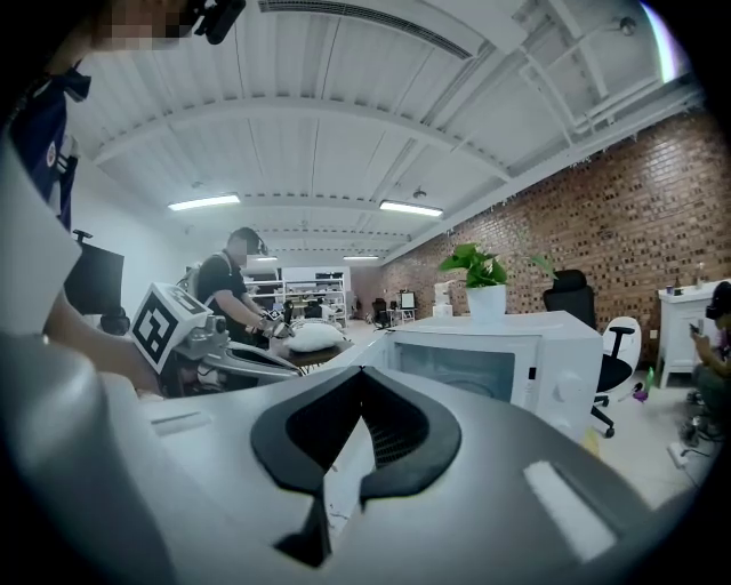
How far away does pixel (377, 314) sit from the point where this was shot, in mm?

approx. 4959 mm

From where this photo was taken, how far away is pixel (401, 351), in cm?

approx. 45.9 cm

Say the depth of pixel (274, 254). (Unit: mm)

approx. 4567 mm

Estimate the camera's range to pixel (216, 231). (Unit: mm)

approx. 3229 mm

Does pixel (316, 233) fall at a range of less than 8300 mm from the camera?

yes

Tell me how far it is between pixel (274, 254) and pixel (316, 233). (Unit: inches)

approx. 59.4 in

